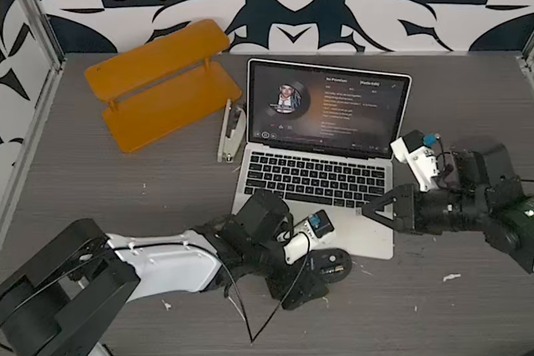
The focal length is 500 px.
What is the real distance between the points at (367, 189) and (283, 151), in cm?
18.3
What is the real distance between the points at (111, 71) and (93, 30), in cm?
24.6
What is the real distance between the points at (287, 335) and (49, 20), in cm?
86.7
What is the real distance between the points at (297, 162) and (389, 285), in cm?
28.7
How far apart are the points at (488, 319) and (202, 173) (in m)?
0.578
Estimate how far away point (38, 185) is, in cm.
100.1
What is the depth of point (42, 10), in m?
1.147
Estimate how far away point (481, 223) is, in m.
0.602
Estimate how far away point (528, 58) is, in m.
1.246
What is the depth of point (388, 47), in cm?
126.0
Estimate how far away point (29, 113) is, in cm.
117.2
